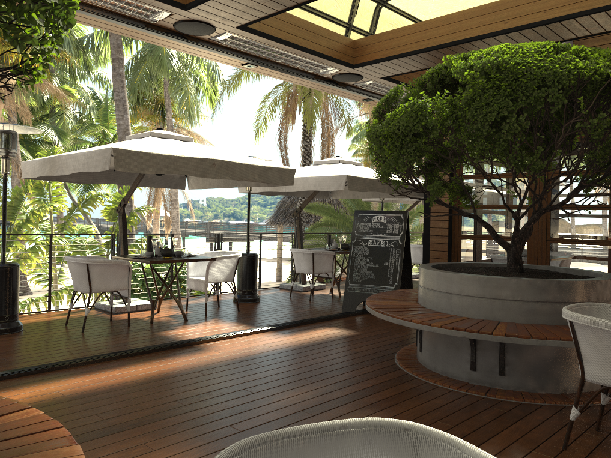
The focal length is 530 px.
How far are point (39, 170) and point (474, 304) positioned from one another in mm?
4931

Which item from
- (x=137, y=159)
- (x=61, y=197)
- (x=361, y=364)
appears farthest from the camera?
(x=61, y=197)

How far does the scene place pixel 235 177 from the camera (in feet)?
19.4

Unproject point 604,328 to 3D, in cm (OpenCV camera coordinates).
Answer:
(154, 51, 276)

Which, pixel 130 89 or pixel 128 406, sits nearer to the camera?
pixel 128 406

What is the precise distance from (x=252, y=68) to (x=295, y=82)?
2.65 feet

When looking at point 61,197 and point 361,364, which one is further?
point 61,197

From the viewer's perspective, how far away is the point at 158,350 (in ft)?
16.1

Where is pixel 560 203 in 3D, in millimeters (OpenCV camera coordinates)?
(2013, -204, 4198)

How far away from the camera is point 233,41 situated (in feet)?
16.6

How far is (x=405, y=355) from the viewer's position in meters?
4.92

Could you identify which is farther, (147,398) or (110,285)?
(110,285)

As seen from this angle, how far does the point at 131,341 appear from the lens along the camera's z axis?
5280 millimetres

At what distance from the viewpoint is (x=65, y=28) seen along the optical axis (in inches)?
56.5

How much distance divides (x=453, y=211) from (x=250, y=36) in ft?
14.8

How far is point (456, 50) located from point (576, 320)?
333 centimetres

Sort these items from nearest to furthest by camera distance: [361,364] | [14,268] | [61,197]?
[361,364] → [14,268] → [61,197]

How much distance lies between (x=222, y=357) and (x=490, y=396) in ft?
7.44

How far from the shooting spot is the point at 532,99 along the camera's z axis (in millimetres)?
3347

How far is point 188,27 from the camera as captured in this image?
15.6 ft

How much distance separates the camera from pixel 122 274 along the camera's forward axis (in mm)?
5904

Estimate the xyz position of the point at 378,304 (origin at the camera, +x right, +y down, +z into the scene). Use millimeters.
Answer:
(636, 656, 4634)

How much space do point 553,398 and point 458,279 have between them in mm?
1060
